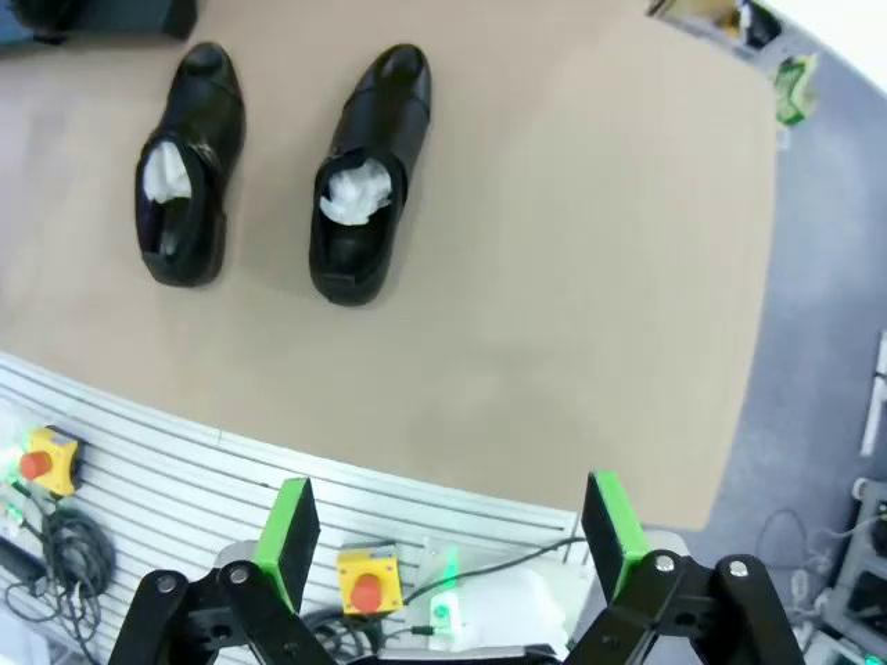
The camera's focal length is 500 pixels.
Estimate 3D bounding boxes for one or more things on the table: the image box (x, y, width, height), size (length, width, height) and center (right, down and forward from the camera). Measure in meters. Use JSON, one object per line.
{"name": "black leather shoe", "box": [136, 43, 109, 244], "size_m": [0.264, 0.082, 0.089], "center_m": [-0.237, -0.176, 0.425]}
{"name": "black leather shoe", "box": [309, 44, 122, 261], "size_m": [0.266, 0.078, 0.093], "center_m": [-0.061, -0.156, 0.435]}

